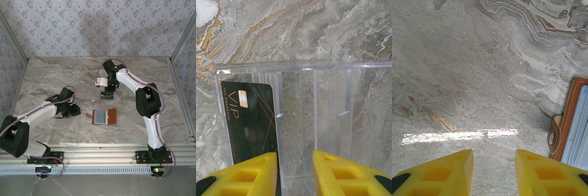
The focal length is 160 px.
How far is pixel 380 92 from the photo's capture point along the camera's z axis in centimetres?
14.3

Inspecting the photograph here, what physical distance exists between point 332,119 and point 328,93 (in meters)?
0.025

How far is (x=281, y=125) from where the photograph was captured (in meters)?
0.138

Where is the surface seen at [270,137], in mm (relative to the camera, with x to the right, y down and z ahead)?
(-13, 22, 89)

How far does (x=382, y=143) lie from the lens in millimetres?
156

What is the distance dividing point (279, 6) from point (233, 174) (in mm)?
113

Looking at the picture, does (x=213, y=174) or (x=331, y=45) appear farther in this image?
(x=331, y=45)

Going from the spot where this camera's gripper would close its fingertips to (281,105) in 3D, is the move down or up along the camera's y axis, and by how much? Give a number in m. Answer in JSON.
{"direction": "up", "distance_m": 0.029}

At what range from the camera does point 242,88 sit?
0.290 feet

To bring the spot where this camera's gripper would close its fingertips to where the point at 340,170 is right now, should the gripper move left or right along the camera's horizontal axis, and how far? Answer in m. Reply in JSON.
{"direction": "right", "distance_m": 0.020}

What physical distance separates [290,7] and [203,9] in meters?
0.062

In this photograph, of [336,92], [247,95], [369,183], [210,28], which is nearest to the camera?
[369,183]

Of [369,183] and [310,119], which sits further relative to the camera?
[310,119]

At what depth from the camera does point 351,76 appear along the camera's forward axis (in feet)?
0.447

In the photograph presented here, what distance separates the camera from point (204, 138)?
0.132m

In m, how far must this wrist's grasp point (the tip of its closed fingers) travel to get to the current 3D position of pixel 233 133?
0.042

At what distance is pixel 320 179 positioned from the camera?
70 mm

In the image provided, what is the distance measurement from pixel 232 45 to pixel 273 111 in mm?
69

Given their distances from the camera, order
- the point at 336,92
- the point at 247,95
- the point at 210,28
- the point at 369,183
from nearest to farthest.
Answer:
the point at 369,183, the point at 247,95, the point at 210,28, the point at 336,92

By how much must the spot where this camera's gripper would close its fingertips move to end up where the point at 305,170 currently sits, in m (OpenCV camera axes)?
(0.010, 0.033, 0.058)

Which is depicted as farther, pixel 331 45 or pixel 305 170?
pixel 305 170

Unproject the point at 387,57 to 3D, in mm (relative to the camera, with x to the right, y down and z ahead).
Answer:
(81, -35, 137)

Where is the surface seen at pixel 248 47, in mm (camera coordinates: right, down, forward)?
(-35, -38, 121)

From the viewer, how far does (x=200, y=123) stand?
0.129m

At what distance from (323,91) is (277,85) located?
1.55 inches

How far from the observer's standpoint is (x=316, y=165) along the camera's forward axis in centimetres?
8.0
